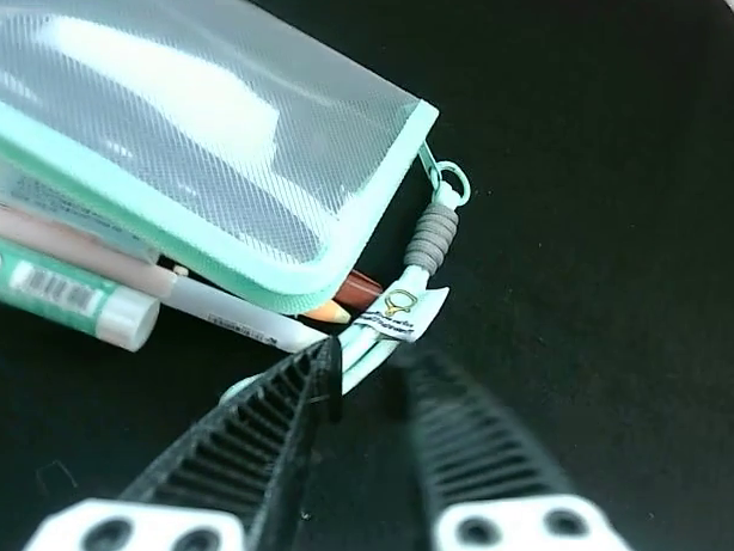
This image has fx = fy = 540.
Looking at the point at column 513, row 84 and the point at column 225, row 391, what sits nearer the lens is the point at column 225, row 391.
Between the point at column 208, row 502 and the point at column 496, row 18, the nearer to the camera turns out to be the point at column 208, row 502.
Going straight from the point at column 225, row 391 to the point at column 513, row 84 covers 23 cm.
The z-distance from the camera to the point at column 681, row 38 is 37 cm.
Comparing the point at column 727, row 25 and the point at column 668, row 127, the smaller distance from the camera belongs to the point at column 668, row 127.
